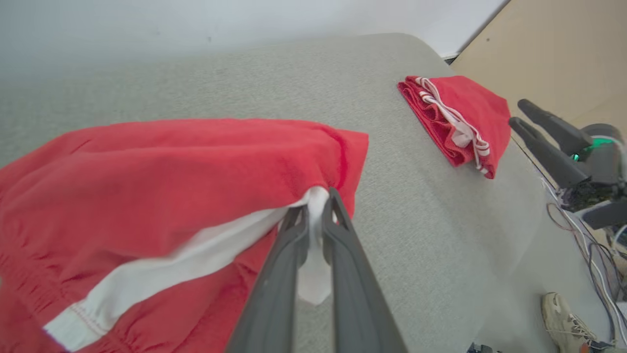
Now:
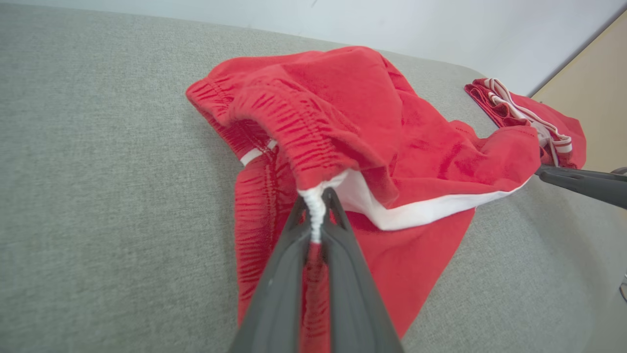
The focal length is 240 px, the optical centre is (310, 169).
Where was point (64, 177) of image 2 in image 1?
out of view
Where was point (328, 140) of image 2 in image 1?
moved
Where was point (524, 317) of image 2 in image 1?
[427, 337]
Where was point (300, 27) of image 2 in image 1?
[229, 19]
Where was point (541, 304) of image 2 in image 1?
[443, 320]
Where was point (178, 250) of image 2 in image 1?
out of view
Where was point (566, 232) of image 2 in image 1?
[480, 238]
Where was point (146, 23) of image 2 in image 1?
[41, 122]
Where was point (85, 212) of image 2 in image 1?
out of view
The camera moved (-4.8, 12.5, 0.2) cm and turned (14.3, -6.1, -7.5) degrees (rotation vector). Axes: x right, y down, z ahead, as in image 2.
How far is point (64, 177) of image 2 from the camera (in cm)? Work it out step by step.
In image 1: out of view, so can't triangulate
Depth ≈ 11.6 cm
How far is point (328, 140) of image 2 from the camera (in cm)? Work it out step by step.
In image 1: it moved, so can't triangulate
Depth ≈ 9.1 cm
